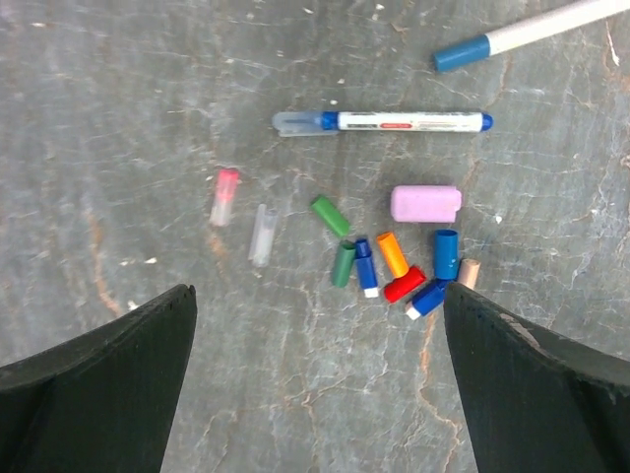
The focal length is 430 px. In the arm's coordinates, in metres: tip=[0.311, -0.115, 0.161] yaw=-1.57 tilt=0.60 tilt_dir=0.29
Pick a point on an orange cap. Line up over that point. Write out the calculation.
Orange cap: at (388, 243)
Spot straight below the gripper: (362, 198)
Offset right in the picture: about 0.019 m
Offset up in the picture: about -0.029 m
Picture right, in the arm's axes = (cos(yaw), sin(yaw)) = (cos(-1.57), sin(-1.57)) = (0.001, -1.000)
Picture up, in the arm's axes = (-sin(yaw), cos(yaw)) = (1.000, 0.001)
Move = offset right * picture right + offset up * picture up = 0.019 * (0.001, -1.000) + (-0.029) * (1.000, 0.001) = (-0.029, -0.019) m
Goal = tip + move = (0.311, -0.115) + (-0.029, -0.019) = (0.282, -0.134) m
Length of the move = sqrt((-0.029)^2 + (-0.019)^2) = 0.035 m
Already lined up (within 0.02 m)? 0.035 >= 0.02, so no
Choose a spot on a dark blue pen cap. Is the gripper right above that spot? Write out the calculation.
Dark blue pen cap: at (361, 245)
Spot straight below the gripper: (362, 198)
Offset right in the picture: about 0.001 m
Offset up in the picture: about -0.031 m
Picture right, in the arm's axes = (cos(yaw), sin(yaw)) = (cos(-1.57), sin(-1.57)) = (0.001, -1.000)
Picture up, in the arm's axes = (-sin(yaw), cos(yaw)) = (1.000, 0.001)
Move = offset right * picture right + offset up * picture up = 0.001 * (0.001, -1.000) + (-0.031) * (1.000, 0.001) = (-0.031, -0.001) m
Goal = tip + move = (0.311, -0.115) + (-0.031, -0.001) = (0.280, -0.116) m
Length of the move = sqrt((-0.031)^2 + (-0.001)^2) = 0.031 m
Lined up (within 0.02 m)? 0.031 >= 0.02, so no
